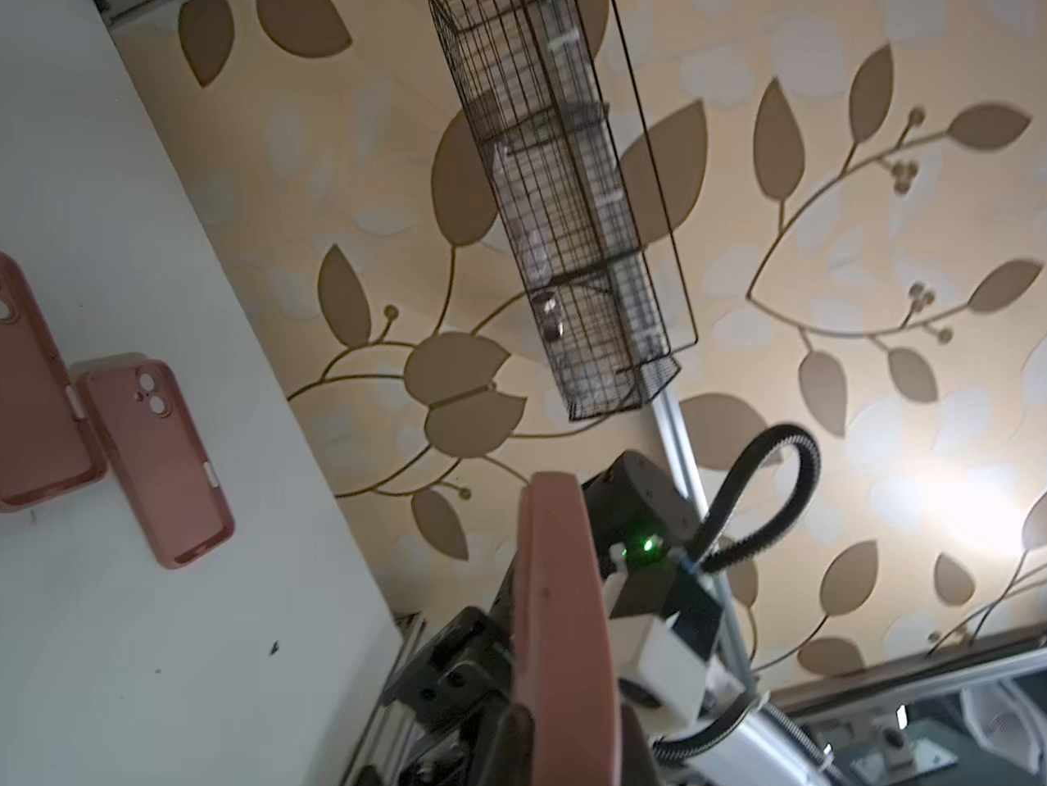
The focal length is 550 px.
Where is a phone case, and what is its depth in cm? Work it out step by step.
Position in the image: (129, 394)
Edges: (118, 476), (200, 439)
Apparent size = √((200 − 118)² + (476 − 439)²) = 90 px
Real size ≈ 7.2 cm
Distance = focal length × real size ÷ apparent size = 550 × 7.2 ÷ 90 = 44.0 cm
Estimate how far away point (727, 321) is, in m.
0.637
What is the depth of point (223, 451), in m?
0.501
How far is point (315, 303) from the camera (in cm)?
65.1
